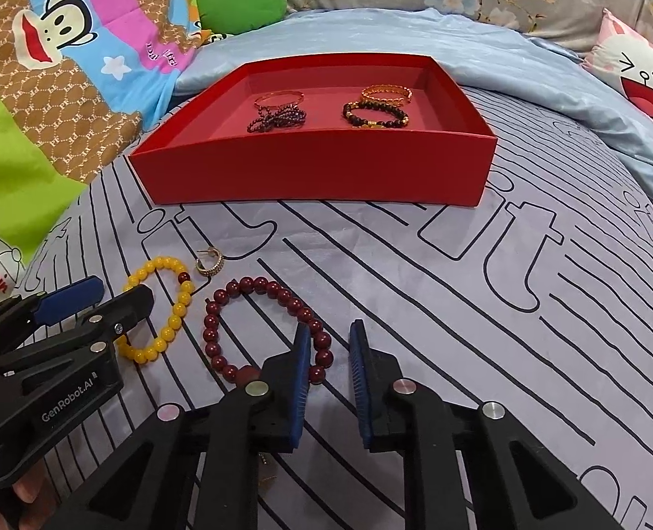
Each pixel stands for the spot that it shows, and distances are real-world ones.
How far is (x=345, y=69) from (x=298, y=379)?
354mm

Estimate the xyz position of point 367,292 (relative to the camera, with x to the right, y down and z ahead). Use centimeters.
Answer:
(2.0, 1.3, 14.1)

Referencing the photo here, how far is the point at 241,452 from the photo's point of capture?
5.4 cm

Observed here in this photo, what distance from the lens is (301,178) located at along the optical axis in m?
0.169

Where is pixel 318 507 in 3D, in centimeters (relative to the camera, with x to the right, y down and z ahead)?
(-0.3, 9.3, 8.4)

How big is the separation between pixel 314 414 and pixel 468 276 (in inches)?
3.98

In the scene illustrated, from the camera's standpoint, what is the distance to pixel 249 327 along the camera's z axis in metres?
0.136

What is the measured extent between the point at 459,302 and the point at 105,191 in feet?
1.101

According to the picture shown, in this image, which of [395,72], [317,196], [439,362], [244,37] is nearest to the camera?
[439,362]

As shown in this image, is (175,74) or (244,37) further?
(244,37)

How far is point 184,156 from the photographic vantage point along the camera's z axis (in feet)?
0.533

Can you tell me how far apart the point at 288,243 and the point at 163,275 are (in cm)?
8.3

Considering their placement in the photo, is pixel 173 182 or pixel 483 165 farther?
pixel 173 182

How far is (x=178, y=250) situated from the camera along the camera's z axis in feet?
0.567

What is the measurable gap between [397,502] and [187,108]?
315 mm

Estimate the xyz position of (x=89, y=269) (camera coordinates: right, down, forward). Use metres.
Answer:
(-0.186, 0.004, 0.173)

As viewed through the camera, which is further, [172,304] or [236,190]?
[236,190]

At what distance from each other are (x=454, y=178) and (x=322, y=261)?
0.292ft

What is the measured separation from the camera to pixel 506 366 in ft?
0.355

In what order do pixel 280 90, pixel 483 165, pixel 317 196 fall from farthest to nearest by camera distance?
pixel 280 90, pixel 317 196, pixel 483 165

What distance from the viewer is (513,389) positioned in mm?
101

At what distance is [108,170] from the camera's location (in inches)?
10.66

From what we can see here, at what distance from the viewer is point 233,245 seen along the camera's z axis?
16.9cm
